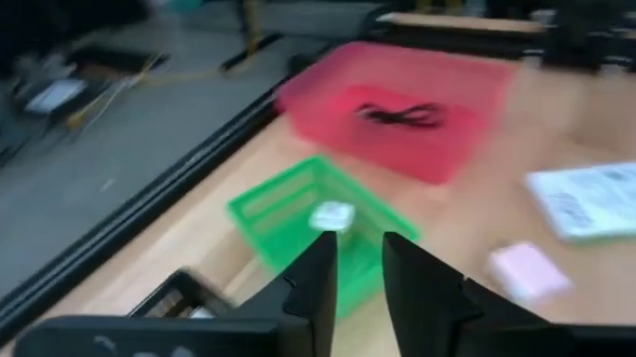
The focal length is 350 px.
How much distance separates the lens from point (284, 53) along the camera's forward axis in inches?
111.16

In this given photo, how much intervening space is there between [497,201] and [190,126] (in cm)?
209.5

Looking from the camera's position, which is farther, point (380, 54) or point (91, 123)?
point (91, 123)

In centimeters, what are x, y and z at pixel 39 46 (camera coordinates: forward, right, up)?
(300.5, -239.9, 113.3)

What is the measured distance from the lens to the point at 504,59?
59.4 centimetres

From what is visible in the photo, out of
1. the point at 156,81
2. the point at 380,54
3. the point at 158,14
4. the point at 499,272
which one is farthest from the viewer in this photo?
the point at 158,14

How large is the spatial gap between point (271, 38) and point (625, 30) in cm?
295.2

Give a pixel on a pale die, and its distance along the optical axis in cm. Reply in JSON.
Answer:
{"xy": [332, 217], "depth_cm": 32.5}

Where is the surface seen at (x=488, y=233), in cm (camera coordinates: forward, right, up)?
(33.6, 16.5, -5.3)

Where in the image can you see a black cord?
[402, 114]

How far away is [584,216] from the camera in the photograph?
318 millimetres

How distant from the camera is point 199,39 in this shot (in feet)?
11.205

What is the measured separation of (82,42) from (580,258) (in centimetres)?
457.9

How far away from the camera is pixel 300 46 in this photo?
286.9 cm

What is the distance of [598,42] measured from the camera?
524 millimetres

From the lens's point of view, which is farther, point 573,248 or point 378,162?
point 378,162

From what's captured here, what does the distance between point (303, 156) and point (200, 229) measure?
6.36 inches

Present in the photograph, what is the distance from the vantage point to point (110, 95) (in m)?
2.719

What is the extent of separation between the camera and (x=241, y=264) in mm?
347
